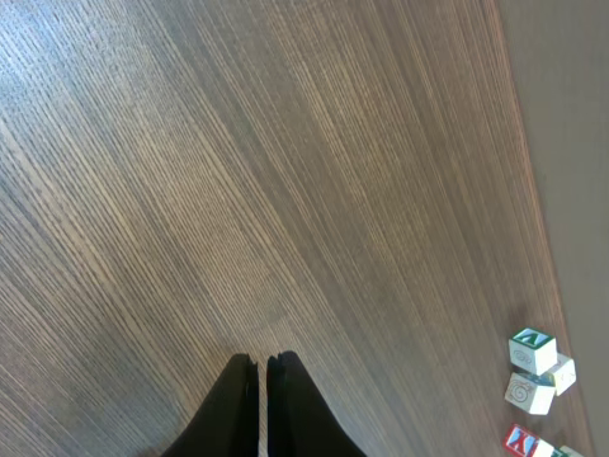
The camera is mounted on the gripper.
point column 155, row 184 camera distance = 24.6 centimetres
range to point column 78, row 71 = 21.6 centimetres
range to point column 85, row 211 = 22.9 centimetres
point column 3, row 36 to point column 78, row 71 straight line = 3.8 centimetres
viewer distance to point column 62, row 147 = 21.8 centimetres
